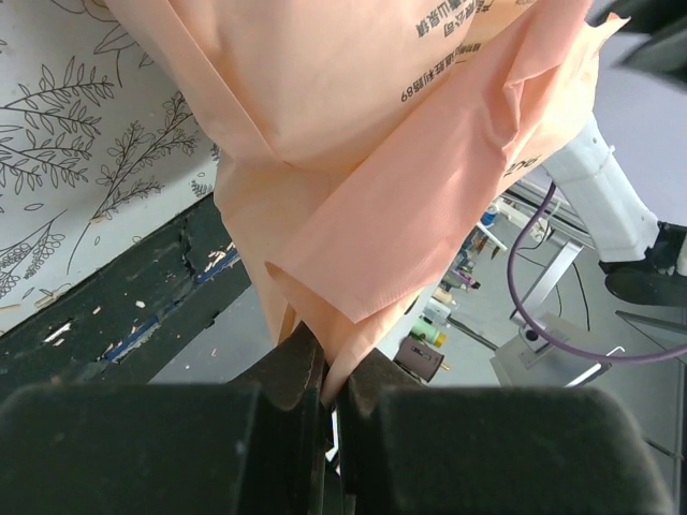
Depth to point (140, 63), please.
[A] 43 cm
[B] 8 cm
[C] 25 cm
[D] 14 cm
[D] 14 cm
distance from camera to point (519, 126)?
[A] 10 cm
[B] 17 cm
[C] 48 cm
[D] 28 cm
[A] 10 cm
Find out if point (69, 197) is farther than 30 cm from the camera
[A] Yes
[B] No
[B] No
